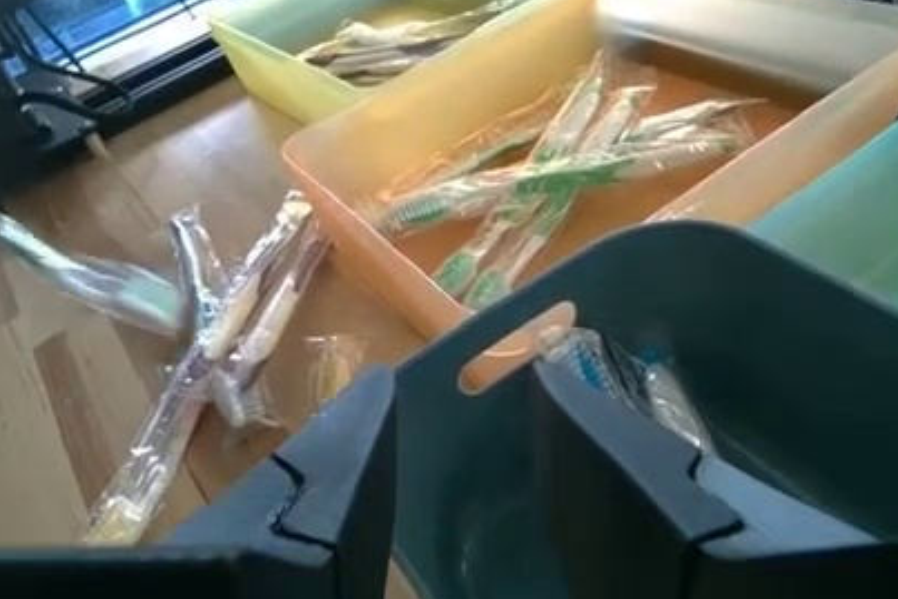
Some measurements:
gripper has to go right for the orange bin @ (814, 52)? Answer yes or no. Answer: Yes
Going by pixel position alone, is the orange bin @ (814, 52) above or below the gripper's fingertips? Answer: Above
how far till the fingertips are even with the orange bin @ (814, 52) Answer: Approx. 286 millimetres
